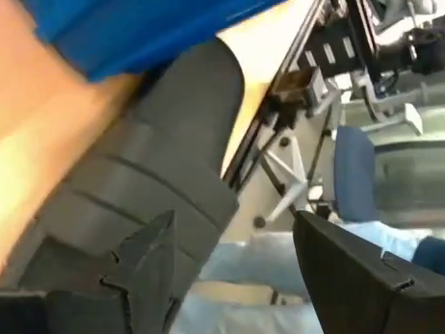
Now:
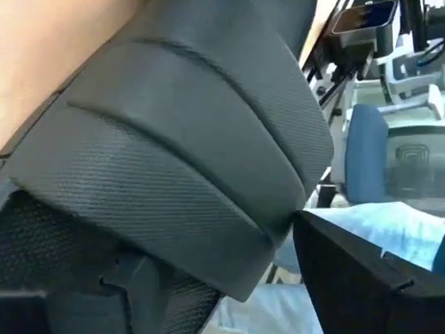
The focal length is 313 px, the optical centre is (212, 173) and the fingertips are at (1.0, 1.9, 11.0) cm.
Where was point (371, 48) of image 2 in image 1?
[302, 103]
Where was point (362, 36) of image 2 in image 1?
[294, 94]
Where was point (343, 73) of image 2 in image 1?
[279, 125]
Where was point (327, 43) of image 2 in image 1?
[271, 100]
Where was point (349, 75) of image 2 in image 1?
[284, 126]
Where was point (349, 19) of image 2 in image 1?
[286, 82]
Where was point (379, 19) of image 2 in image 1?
[305, 83]
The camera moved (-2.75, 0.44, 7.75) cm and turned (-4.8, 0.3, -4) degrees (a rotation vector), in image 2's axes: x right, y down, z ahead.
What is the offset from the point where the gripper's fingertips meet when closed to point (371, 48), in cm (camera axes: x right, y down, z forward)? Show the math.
Same point in image 1: (302, 103)
Lens distortion: small
Without the rotation = (302, 103) rotated by (4.8, -0.3, 4) degrees = (308, 82)
Parallax in x = 308 - 371 = -63 px
Pixels from centre = 308 - 212 = 96 px
Depth = (focal length * move right - pixels from centre * move ahead) / parallax = (313 * (-2.75) - 96 * 7.75) / (-63) = (-860.75 - 744) / (-63) = -1604.75 / (-63) = 25.5 cm
Right of the camera = (x - centre x) * depth / focal length = (371 - 212) * 25.5 / 313 = 13.0 cm
Down from the camera = (y - centre y) * depth / focal length = (48 - 173) * 25.5 / 313 = -10.2 cm
Offset = (right, down, depth) - fingertips = (13.0, -10.2, 25.5) - (1.0, 1.9, 11.0) = (12.0, -12.1, 14.5) cm
Between the fingers? no
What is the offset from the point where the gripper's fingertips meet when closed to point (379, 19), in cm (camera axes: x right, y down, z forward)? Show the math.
Same point in image 1: (305, 83)
Lens distortion: small
Without the rotation = (305, 83) rotated by (4.8, -0.3, 4) degrees = (313, 61)
Parallax in x = 313 - 379 = -66 px
Pixels from centre = 313 - 212 = 101 px
Depth = (focal length * move right - pixels from centre * move ahead) / parallax = (313 * (-2.75) - 101 * 7.75) / (-66) = (-860.75 - 782.75) / (-66) = -1643.5 / (-66) = 24.9 cm
Right of the camera ≈ 13.5 cm
Down from the camera ≈ -12.3 cm
Offset = (right, down, depth) - fingertips = (13.5, -12.3, 24.9) - (1.0, 1.9, 11.0) = (12.5, -14.2, 13.9) cm
Between the fingers? no
